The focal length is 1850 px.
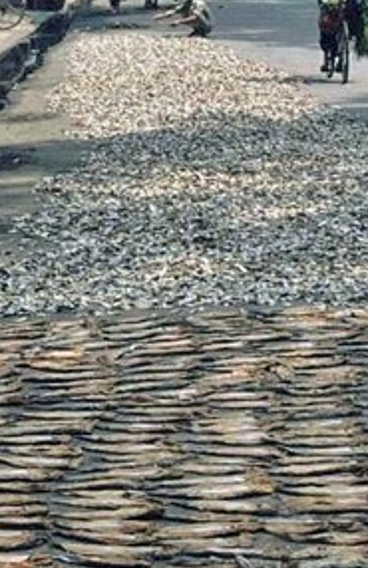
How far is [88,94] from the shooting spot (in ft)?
72.9

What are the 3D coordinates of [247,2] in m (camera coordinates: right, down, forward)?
(1.54, -6.75, 44.84)

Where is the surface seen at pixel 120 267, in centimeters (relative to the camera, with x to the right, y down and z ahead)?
(-37, -10, 1091)

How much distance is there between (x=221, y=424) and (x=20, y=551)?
1674 millimetres

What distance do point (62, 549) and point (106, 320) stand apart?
3.64m

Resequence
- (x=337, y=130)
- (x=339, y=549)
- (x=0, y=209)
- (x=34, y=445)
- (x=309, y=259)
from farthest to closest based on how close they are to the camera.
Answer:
(x=337, y=130) → (x=0, y=209) → (x=309, y=259) → (x=34, y=445) → (x=339, y=549)

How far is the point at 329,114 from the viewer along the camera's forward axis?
19.1 meters

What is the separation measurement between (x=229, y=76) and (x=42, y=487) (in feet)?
59.3

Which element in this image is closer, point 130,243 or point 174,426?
point 174,426

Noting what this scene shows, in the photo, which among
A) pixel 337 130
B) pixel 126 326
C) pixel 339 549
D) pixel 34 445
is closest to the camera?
pixel 339 549

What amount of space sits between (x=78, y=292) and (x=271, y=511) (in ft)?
13.2

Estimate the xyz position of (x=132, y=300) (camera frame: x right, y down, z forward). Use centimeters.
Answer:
(-28, 9, 1000)

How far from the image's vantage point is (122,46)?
99.9ft

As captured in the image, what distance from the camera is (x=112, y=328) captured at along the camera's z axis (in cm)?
925

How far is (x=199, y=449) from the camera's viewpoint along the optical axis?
7077 mm

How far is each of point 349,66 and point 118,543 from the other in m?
18.9

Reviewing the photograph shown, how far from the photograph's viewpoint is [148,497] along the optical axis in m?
6.47

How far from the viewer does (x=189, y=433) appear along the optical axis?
732cm

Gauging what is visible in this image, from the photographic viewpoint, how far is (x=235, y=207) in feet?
42.8

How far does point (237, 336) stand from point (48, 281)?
1862 millimetres

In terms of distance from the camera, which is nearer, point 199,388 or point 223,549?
point 223,549

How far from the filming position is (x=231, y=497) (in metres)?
6.47

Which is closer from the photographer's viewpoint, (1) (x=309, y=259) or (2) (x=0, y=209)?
(1) (x=309, y=259)
